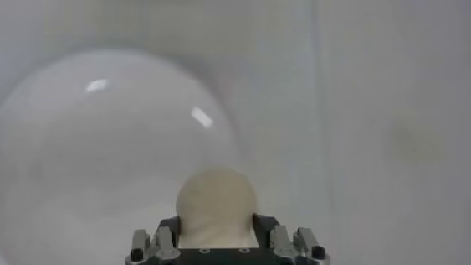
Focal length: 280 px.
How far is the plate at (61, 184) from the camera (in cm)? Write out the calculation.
Physical size ≈ 32.7 cm
Edges: (8, 261), (183, 70)
Size in the image = √((183 - 8)² + (261 - 70)²) = 259 px
Distance = focal length × physical size / size in the image = 280 × 32.7 / 259 = 35.4 cm
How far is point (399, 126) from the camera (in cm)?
43.0
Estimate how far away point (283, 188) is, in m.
0.489
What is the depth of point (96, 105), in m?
0.351
